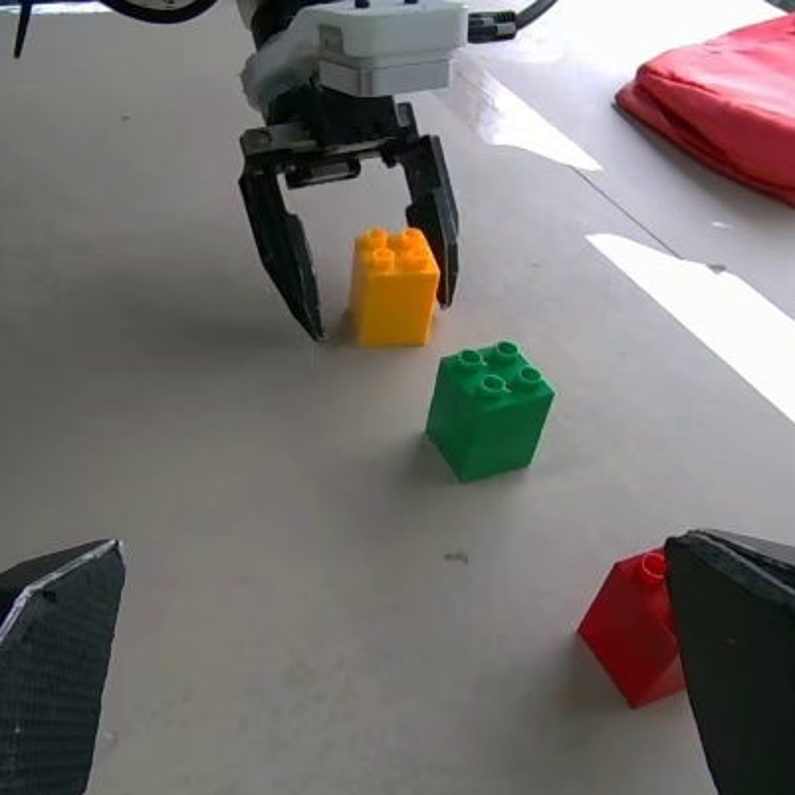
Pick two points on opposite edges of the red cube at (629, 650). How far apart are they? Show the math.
True size ≈ 4.3 cm
Opposite edges: (617, 562), (638, 707)
Size in the image = √((638 - 617)² + (707 - 562)²) = 147 px
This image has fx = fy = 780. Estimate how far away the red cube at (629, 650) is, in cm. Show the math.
Distance = focal length · true size / size in the image = 780 · 4.3 / 147 = 22.8 cm
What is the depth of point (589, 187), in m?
0.459
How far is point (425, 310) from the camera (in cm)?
33.1
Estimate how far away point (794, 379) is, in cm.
34.6
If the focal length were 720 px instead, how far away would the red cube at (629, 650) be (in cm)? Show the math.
Distance = focal length · true size / size in the image = 720 · 4.3 / 147 = 21.1 cm
